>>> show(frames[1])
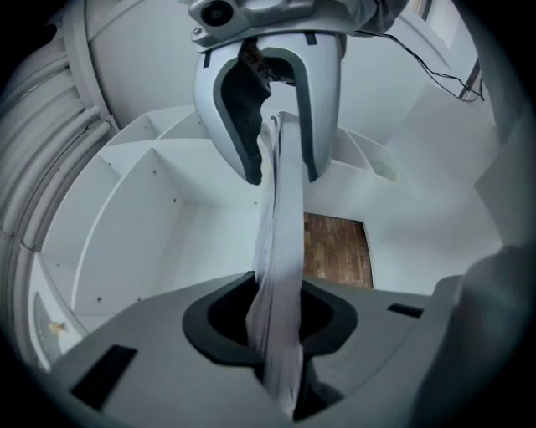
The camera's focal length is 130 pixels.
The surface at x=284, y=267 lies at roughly 8.2cm from the camera.
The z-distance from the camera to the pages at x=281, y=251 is 8.7cm.
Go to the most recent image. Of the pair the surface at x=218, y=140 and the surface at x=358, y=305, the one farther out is the surface at x=218, y=140.
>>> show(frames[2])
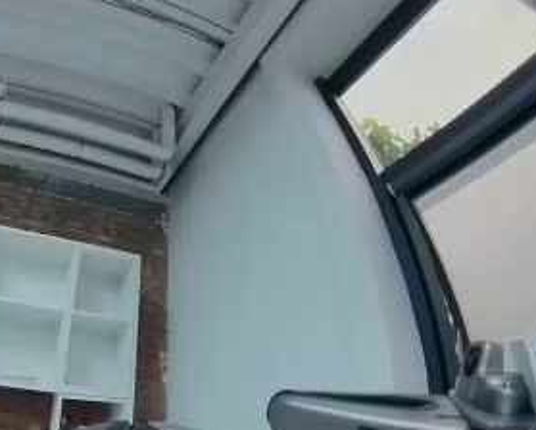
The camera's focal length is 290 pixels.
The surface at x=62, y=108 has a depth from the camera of 153.8cm.
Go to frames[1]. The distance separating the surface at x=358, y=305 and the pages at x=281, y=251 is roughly 5.7cm.
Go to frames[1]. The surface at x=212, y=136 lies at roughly 8.6cm from the camera.
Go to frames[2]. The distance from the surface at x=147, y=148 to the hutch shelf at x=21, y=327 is 116.0cm.
